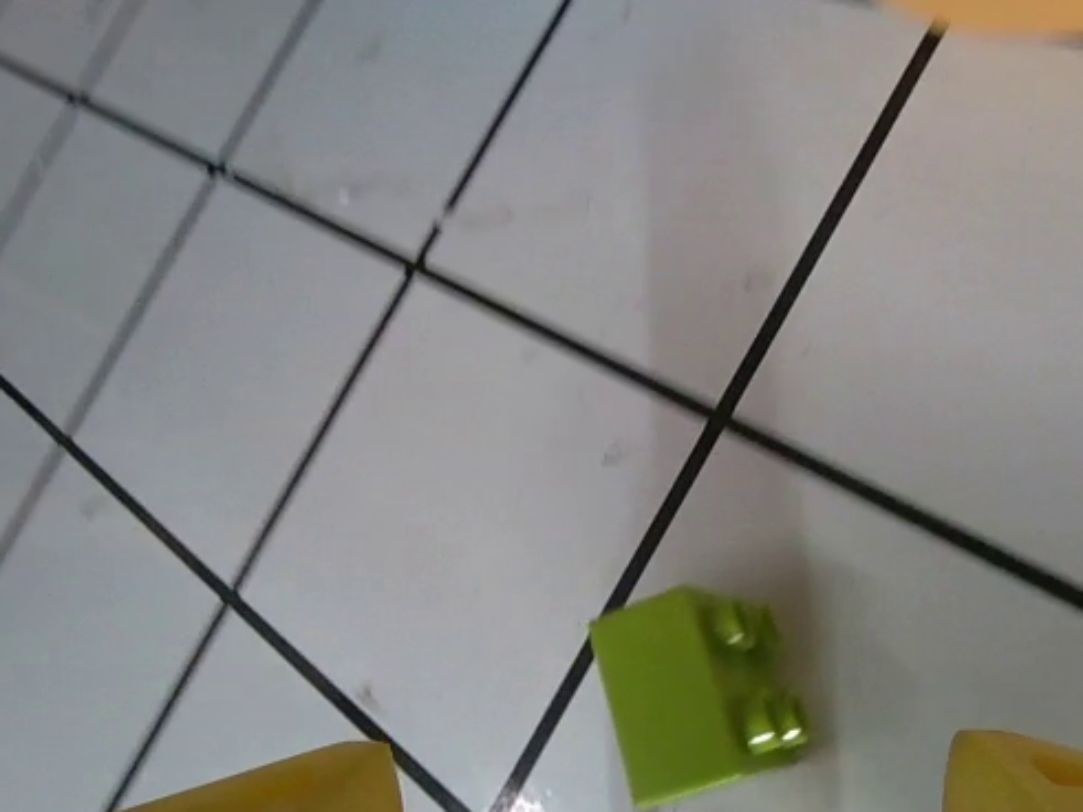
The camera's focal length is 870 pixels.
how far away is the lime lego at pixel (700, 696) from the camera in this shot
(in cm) 13.7
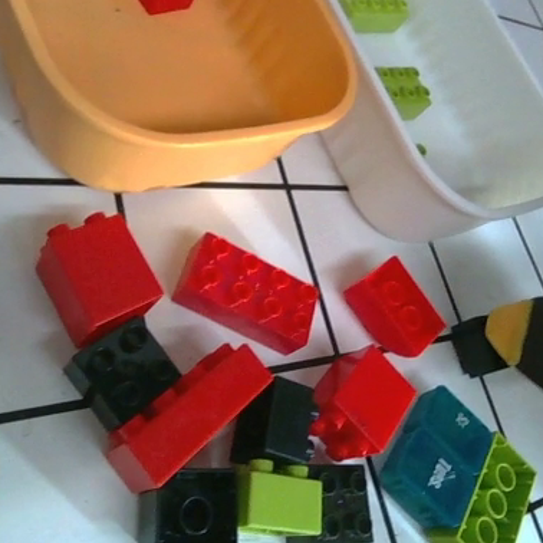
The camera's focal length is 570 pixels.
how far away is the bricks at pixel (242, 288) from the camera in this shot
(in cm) 25.5
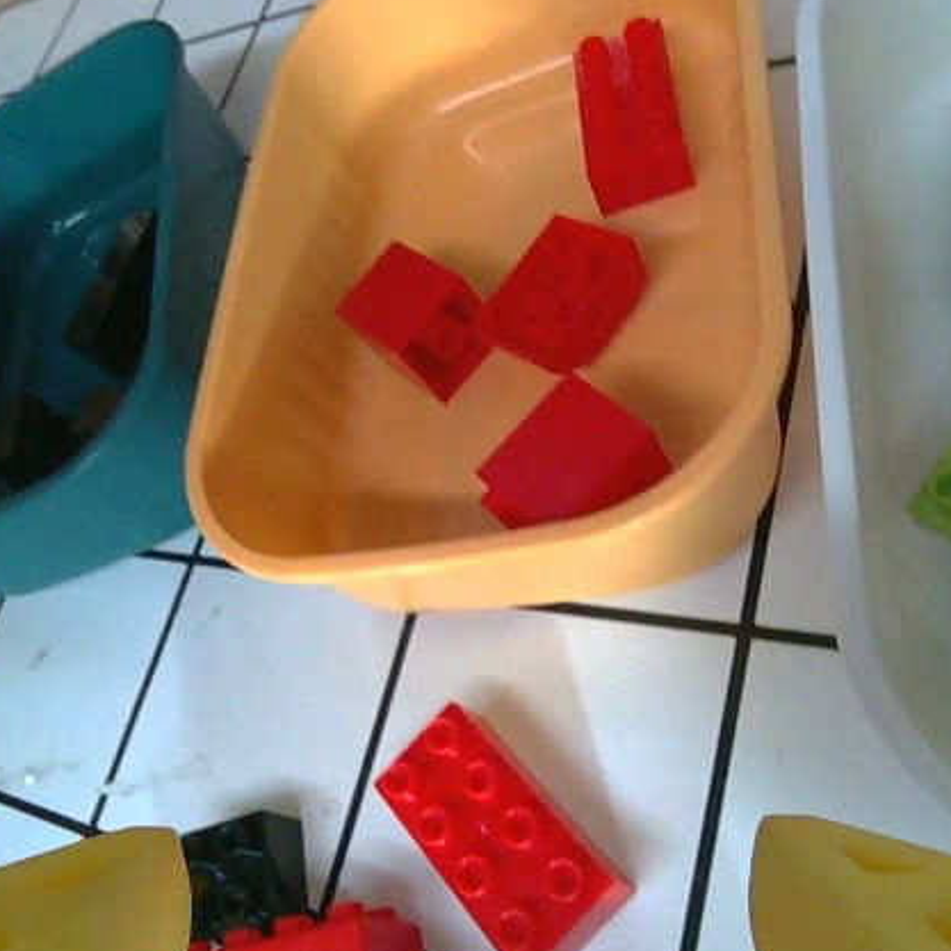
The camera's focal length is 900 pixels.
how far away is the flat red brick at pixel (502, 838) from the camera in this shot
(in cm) 21.3
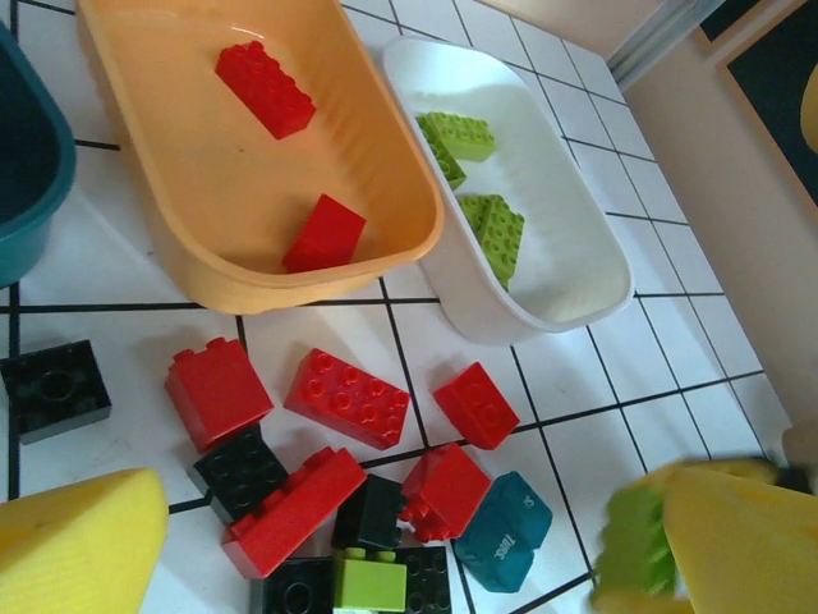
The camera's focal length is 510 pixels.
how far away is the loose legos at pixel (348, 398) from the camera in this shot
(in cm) 26.8
